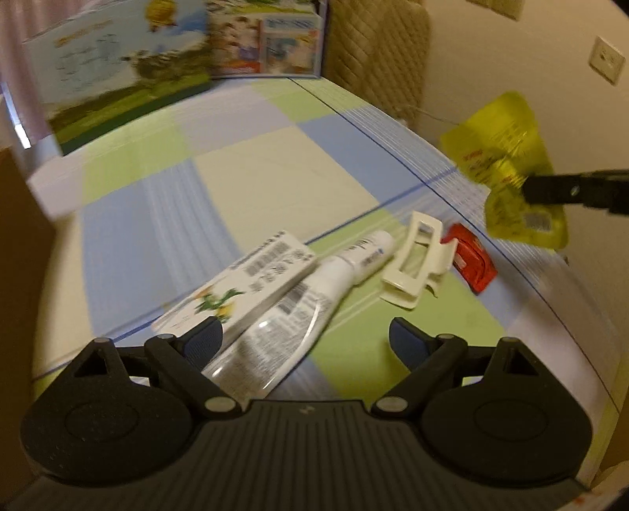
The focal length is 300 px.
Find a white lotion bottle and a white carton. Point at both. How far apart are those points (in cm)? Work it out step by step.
White lotion bottle: pixel (274, 344), depth ~ 18.6 cm
White carton: pixel (239, 295), depth ~ 18.8 cm
Difference across the image ~ 4.0 cm
Depth difference = 18.8 - 18.6 = 0.2 cm
Total distance = sqrt(difference across the image**2 + depth difference**2) = sqrt(4.0**2 + 0.2**2) = 4.0 cm
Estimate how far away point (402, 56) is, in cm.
64.4
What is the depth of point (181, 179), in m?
0.29
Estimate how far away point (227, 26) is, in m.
0.37
